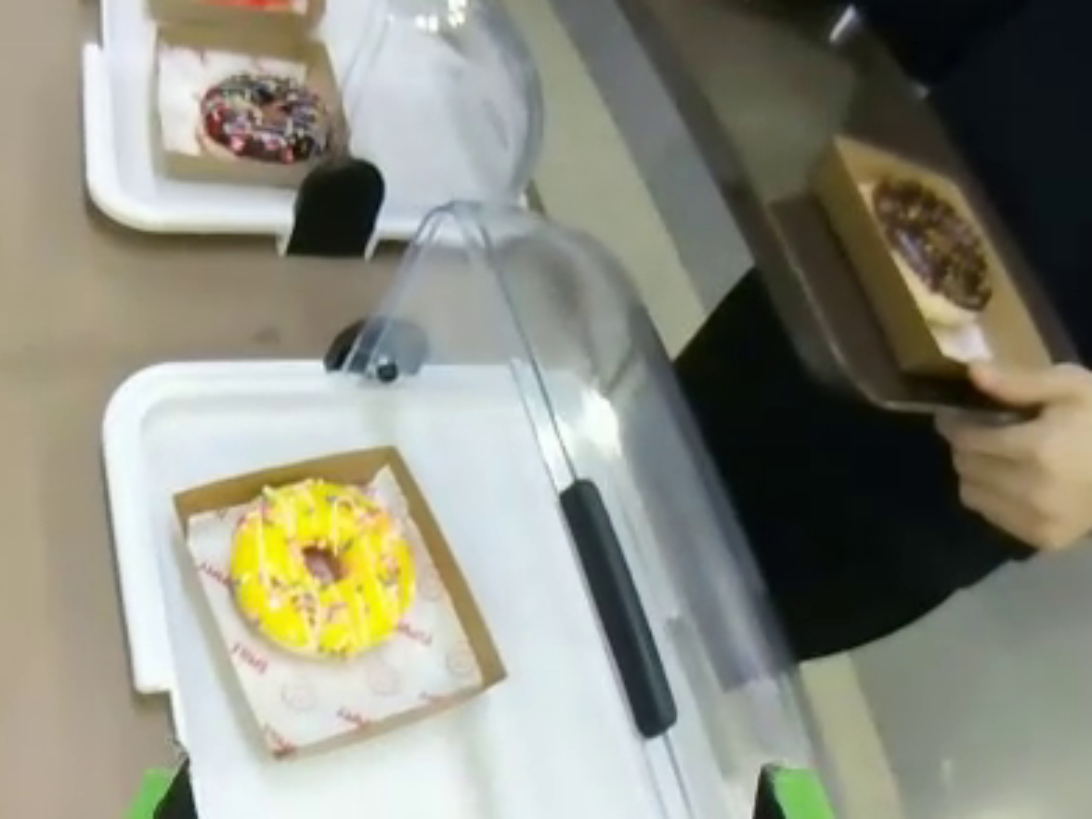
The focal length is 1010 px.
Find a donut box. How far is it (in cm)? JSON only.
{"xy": [307, 706], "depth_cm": 47.9}
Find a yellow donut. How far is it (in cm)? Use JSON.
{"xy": [321, 558], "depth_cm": 50.9}
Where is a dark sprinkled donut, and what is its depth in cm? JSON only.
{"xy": [271, 121], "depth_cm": 62.7}
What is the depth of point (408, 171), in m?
0.695
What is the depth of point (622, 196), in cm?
234.9
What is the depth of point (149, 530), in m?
0.477
